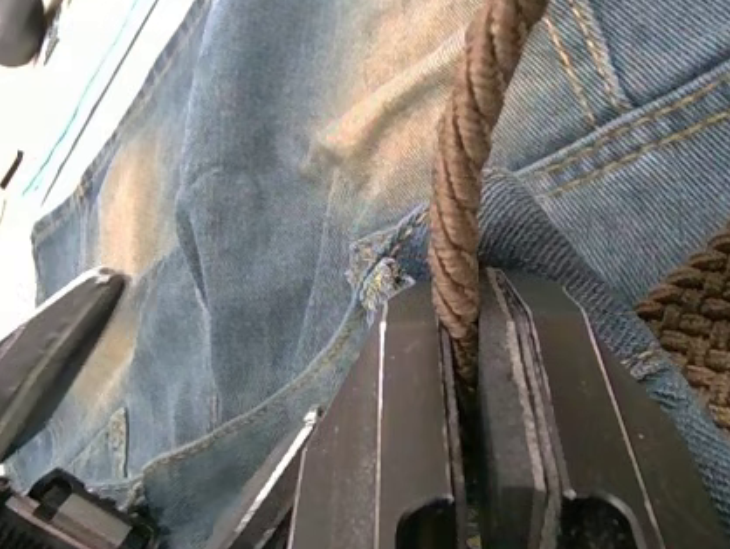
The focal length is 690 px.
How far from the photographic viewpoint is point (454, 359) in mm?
78

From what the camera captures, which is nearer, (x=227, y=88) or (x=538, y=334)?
(x=538, y=334)

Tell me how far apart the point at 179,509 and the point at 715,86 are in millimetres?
203

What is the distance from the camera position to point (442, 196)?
0.075 metres

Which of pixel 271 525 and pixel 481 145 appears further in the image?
pixel 271 525

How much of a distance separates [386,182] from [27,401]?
0.110m

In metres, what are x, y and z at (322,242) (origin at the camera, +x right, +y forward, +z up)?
(-0.013, 0.224, 0.011)

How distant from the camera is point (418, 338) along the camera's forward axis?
7.5cm

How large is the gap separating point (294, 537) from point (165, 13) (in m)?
0.483

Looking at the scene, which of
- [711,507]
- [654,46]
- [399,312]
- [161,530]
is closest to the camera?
[711,507]

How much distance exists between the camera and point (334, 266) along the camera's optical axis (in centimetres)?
21.5

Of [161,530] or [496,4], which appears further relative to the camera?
[161,530]

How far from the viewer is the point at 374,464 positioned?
6.3 centimetres

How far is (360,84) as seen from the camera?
236mm

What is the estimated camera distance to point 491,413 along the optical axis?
0.066 m

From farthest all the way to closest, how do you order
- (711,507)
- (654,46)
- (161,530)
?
(161,530), (654,46), (711,507)

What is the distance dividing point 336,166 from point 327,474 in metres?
0.175

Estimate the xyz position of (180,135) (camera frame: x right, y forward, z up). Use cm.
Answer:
(-9.6, 37.3, 7.3)

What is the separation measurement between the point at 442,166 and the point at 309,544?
0.040 m

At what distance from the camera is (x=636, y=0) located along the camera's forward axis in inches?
5.57

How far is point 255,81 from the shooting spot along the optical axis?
0.283 m

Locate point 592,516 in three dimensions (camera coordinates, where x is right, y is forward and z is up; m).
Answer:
(0.020, 0.059, -0.021)

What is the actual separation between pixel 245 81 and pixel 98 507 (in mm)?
171
